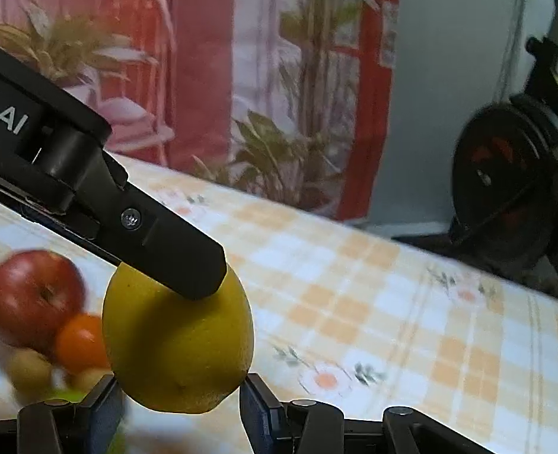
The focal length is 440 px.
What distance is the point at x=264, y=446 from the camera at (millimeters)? 99 millimeters
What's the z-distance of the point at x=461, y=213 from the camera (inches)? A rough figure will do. 53 inches
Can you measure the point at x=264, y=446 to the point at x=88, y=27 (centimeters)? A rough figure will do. 69 centimeters
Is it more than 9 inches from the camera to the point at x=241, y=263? yes
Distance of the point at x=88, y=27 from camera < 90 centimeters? yes
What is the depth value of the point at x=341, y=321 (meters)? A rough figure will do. 0.29 meters
